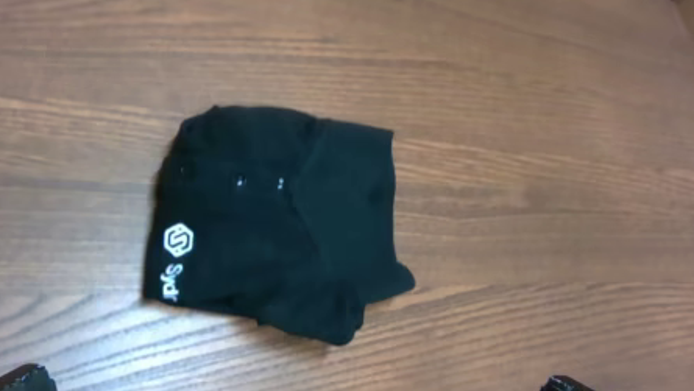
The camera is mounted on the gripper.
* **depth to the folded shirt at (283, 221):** 40.1 centimetres
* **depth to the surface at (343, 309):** 39.8 centimetres
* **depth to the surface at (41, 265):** 34.4 centimetres
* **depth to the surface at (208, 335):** 38.1 centimetres
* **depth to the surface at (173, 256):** 36.9 centimetres
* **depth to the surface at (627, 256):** 66.2 centimetres
